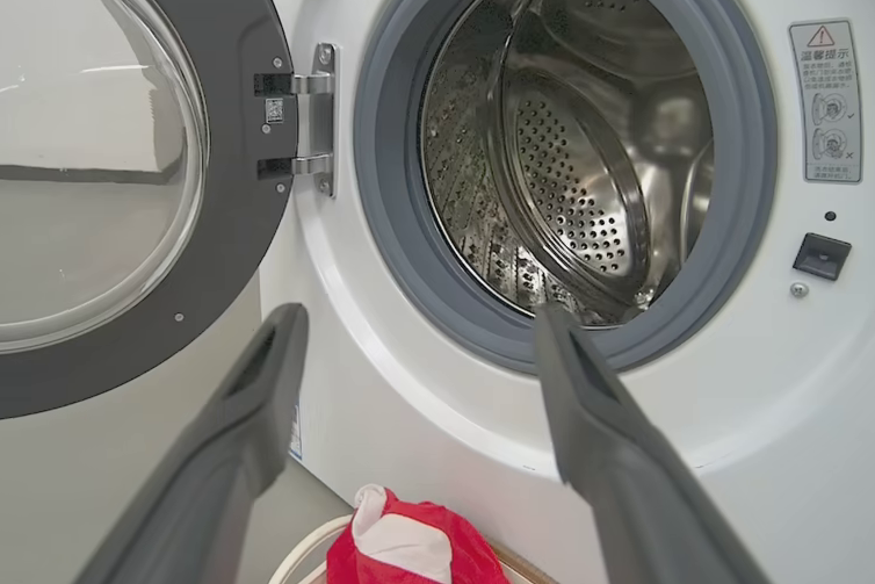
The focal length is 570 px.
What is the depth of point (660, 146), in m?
0.704
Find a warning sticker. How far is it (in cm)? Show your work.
Position in the image: (823, 41)
Endpoints: (821, 22), (837, 181)
Span in pixels = sqrt((837 - 821)**2 + (181 - 22)**2) = 160 px
Physical span ~ 8.3 cm
Depth = focal length * physical span / span in pixels = 570 * 8.3 / 160 = 29.6 cm
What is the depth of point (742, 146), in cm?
32.1
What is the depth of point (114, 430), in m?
0.828
